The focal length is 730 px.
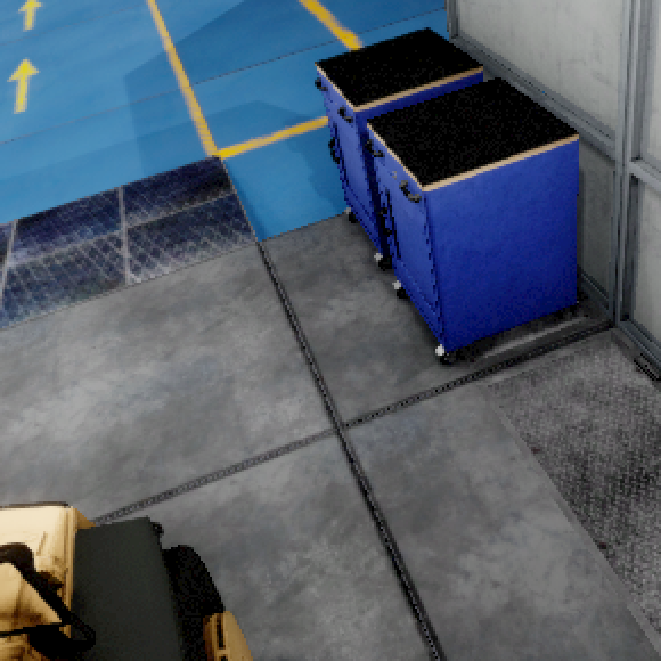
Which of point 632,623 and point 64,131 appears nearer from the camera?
point 632,623

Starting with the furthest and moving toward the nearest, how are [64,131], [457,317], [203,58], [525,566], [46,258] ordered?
[203,58] > [64,131] > [46,258] > [457,317] > [525,566]

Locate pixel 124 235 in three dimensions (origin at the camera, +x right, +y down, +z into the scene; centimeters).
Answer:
(-170, -80, 606)

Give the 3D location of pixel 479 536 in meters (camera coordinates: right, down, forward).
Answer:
(0.68, 0.92, 3.33)

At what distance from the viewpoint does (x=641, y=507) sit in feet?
10.7

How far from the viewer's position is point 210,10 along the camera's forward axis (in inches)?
418

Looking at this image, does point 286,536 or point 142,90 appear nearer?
point 286,536

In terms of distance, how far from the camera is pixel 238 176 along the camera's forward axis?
6.67 meters

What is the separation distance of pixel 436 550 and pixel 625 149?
2045 millimetres

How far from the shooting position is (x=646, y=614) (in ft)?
9.61

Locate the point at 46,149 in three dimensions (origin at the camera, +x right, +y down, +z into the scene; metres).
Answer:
(-3.10, -2.01, 7.98)

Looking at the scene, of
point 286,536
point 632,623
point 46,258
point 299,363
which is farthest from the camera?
point 46,258

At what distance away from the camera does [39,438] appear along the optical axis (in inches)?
172

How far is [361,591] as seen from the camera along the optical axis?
326 cm

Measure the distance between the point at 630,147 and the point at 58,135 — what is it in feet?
22.2

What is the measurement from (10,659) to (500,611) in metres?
1.97

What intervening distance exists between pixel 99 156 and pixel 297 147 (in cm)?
222

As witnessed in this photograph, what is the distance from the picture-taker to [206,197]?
631cm

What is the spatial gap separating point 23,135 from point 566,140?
6984 mm

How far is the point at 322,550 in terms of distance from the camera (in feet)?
11.3

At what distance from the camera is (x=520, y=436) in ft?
12.0

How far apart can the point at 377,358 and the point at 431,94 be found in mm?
1566

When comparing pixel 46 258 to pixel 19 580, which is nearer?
pixel 19 580
